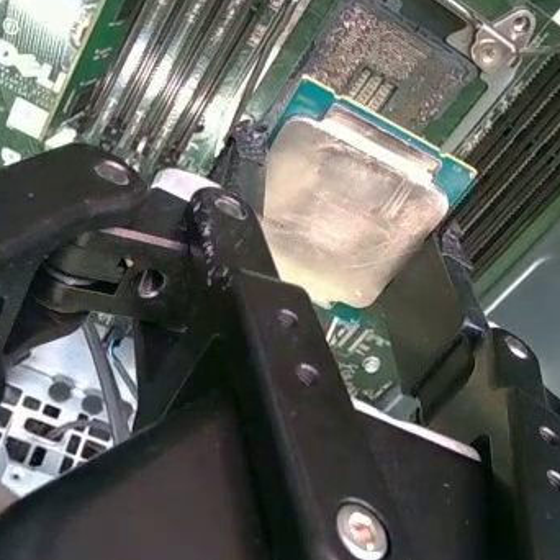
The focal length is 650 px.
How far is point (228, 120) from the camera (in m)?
0.22
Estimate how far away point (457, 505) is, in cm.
8.1
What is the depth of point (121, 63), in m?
0.21
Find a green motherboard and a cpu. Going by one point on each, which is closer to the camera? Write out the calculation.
Green motherboard: at (20, 10), depth ≈ 20.5 cm
Cpu: at (352, 212), depth ≈ 14.7 cm
Compare the depths: 14.7 < 20.5
Answer: cpu
